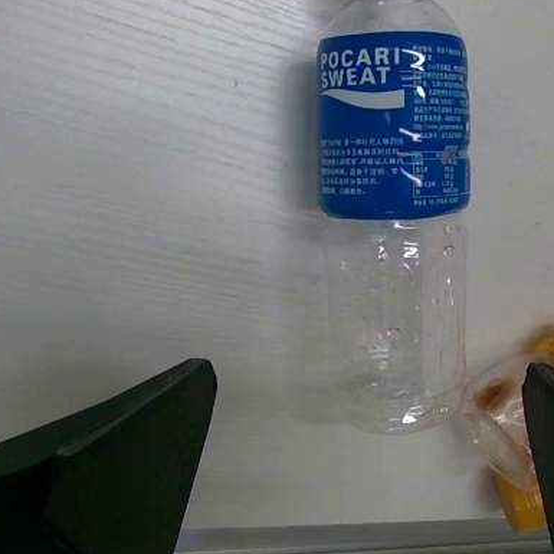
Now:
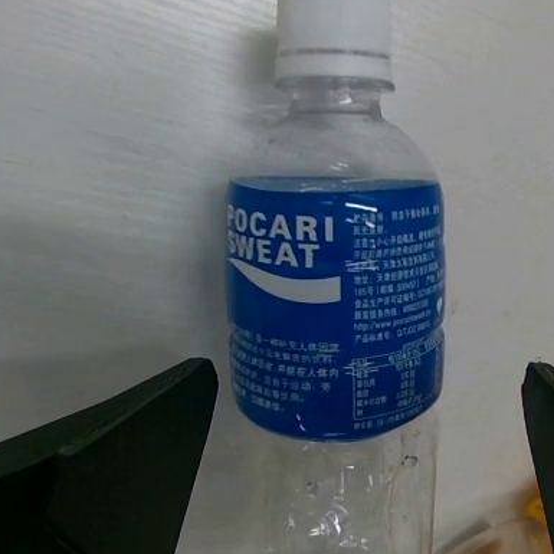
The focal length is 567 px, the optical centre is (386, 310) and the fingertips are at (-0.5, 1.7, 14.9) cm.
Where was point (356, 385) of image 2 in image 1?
[415, 170]
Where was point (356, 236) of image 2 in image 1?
[414, 62]
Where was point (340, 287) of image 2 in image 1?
[404, 96]
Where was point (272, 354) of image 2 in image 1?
[356, 152]
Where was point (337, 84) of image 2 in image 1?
out of view
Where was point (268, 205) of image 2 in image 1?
[354, 44]
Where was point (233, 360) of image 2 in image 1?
[323, 170]
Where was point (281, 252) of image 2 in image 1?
[364, 75]
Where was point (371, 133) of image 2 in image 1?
[418, 2]
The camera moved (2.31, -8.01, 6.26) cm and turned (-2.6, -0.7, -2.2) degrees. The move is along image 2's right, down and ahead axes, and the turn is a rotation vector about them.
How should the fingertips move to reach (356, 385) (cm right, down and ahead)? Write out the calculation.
In image 1: (415, 170)
Lens distortion: small
Corrected for the turn = (415, 170) rotated by (2.6, 0.7, 2.2) degrees = (428, 144)
Shift in y = 144 - 385 = -241 px
Pixels from centre = 144 - 310 = -166 px
Depth = (focal length * move down - pixels from centre * move ahead) / shift = (567 * (-8.01) - (-166) * 6.26) / (-241) = (-4541.67 - (-1039.16)) / (-241) = -3502.51 / (-241) = 14.5 cm
Right of the camera = (x - centre x) * depth / focal length = (356 - 386) * 14.5 / 567 = -0.8 cm
Down from the camera = (y - centre y) * depth / focal length = (385 - 310) * 14.5 / 567 = 1.9 cm
From the fingertips = (right, down, depth) - fingertips = (-0.8, 1.9, 14.5) - (-0.5, 1.7, 14.9) = (-0.3, 0.2, -0.4) cm
Between the fingers? yes
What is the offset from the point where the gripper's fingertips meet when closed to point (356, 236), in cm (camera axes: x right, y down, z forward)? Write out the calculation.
In image 1: (414, 62)
Lens distortion: small
Corrected for the turn = (414, 62) rotated by (2.6, 0.7, 2.2) degrees = (432, 32)
Shift in y = 32 - 236 = -204 px
Pixels from centre = 32 - 310 = -278 px
Depth = (focal length * move down - pixels from centre * move ahead) / shift = (567 * (-8.01) - (-278) * 6.26) / (-204) = (-4541.67 - (-1740.28)) / (-204) = -2801.39 / (-204) = 13.7 cm
Right of the camera = (x - centre x) * depth / focal length = (356 - 386) * 13.7 / 567 = -0.7 cm
Down from the camera = (y - centre y) * depth / focal length = (236 - 310) * 13.7 / 567 = -1.8 cm
From the fingertips = (right, down, depth) - fingertips = (-0.7, -1.8, 13.7) - (-0.5, 1.7, 14.9) = (-0.2, -3.5, -1.2) cm
Between the fingers? no
